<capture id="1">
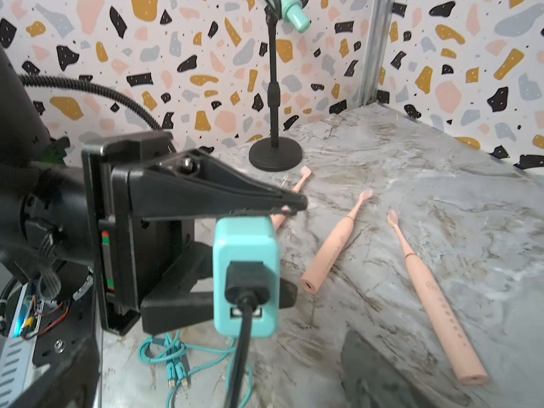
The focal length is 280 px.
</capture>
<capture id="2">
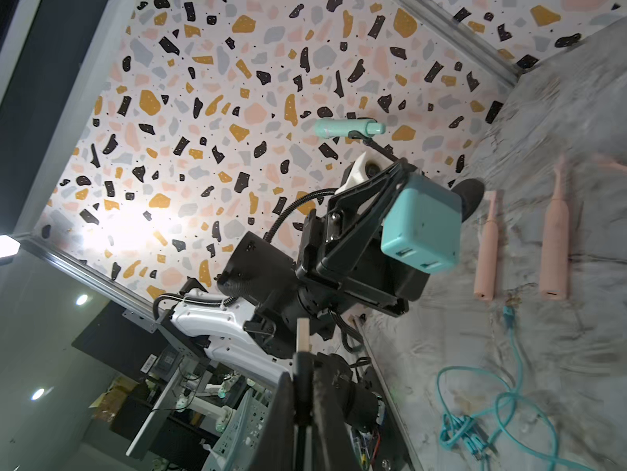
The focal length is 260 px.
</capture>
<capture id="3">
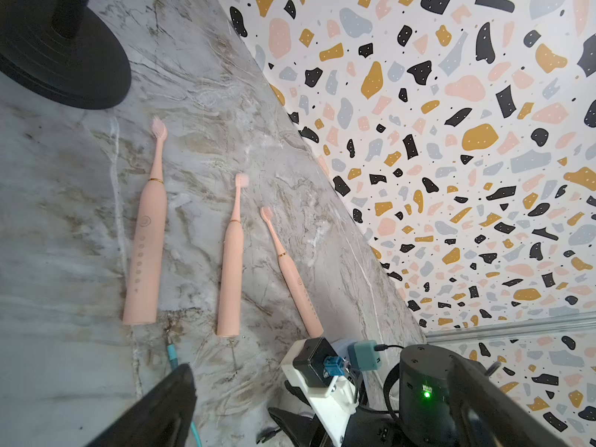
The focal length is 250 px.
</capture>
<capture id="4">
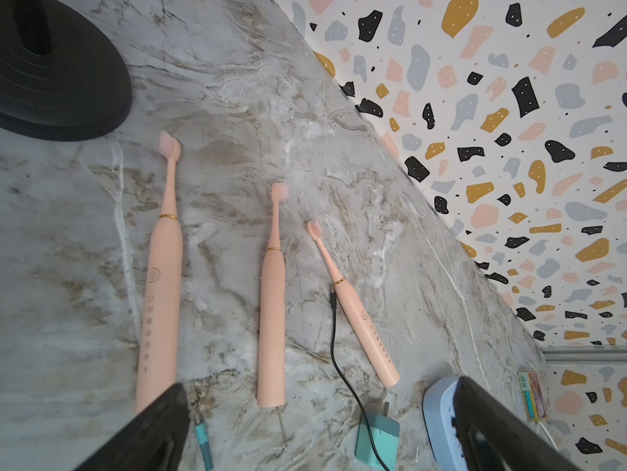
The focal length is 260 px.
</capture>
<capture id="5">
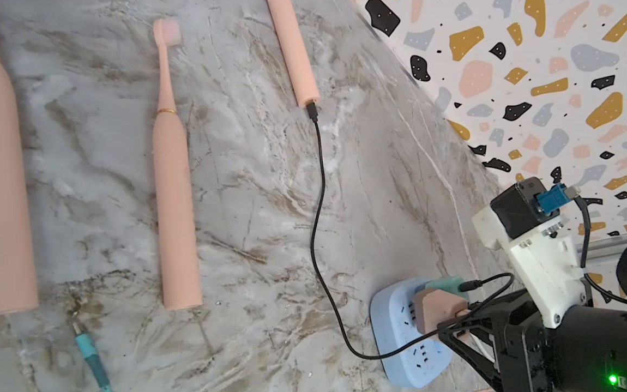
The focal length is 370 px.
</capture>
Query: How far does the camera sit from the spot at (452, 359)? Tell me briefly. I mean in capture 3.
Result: About 21.4cm.
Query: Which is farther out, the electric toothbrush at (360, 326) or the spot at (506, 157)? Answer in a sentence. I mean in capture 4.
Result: The spot at (506, 157) is deeper.
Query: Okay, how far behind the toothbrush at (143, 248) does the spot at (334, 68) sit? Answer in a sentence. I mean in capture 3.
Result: It's 28.2cm farther away.
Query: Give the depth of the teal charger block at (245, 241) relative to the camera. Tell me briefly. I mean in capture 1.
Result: Somewhere near 10.6cm.
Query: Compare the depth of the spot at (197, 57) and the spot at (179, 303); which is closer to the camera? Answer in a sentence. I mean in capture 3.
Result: The spot at (179, 303) is in front.
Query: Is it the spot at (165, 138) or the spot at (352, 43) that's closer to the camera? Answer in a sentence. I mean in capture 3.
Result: It's the spot at (165, 138).
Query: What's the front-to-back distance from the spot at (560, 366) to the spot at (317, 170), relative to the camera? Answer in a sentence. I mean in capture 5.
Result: My estimate is 15.6cm.
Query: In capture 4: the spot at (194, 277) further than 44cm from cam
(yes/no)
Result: no
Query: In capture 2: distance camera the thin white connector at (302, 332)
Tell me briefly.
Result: Looks like 10.3cm.
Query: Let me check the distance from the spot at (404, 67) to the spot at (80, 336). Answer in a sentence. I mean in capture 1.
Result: My estimate is 82.0cm.
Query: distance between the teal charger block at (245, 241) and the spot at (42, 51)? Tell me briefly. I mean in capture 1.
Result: roughly 60.1cm
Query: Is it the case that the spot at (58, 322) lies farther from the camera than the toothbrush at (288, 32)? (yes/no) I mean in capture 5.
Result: no
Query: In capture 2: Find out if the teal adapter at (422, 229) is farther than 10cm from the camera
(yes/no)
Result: yes
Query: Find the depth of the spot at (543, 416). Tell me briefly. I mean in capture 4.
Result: Depth: 57.3cm.
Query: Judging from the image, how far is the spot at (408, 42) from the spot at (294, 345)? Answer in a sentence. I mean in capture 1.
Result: My estimate is 67.6cm.
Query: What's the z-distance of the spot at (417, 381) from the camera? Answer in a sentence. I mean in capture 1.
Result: Its depth is about 31.2cm.
